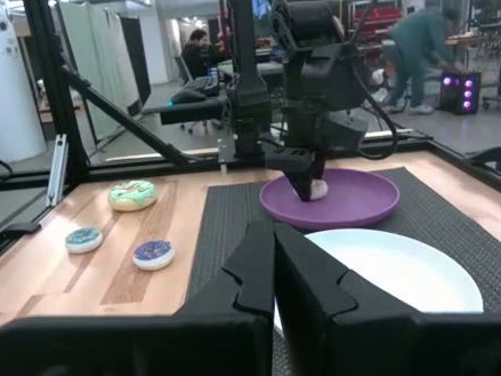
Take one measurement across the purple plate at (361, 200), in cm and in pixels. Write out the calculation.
Physical span ≈ 18.9 cm
Opposite edges: (263, 205), (398, 193)
Apparent span = sqrt((398 - 263)^2 + (205 - 193)^2) = 136 px
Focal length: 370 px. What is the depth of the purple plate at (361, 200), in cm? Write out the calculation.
Distance = focal length * physical span / apparent span = 370 * 18.9 / 136 = 51.4 cm
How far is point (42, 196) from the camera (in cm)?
72.8
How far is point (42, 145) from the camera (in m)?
3.637
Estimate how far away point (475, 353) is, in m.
0.035
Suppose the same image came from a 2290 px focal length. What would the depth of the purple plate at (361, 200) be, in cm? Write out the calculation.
Distance = focal length * physical span / apparent span = 2290 * 18.9 / 136 = 318.2 cm
